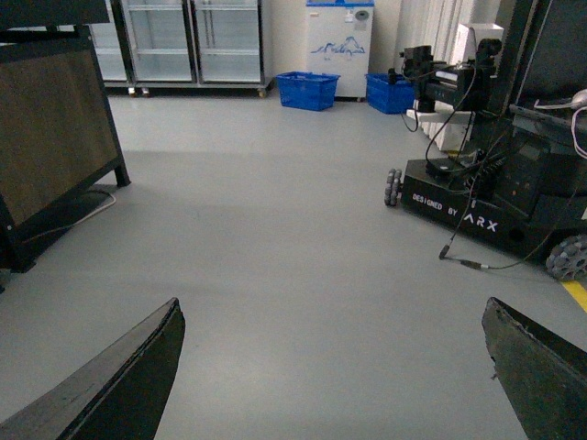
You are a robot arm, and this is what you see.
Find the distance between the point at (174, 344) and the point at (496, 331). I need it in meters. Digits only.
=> 0.083
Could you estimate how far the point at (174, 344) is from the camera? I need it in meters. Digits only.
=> 0.094
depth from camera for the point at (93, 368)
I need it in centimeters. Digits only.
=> 7.1
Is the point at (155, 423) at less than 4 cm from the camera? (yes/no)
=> No.
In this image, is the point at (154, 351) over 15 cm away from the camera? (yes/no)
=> No.
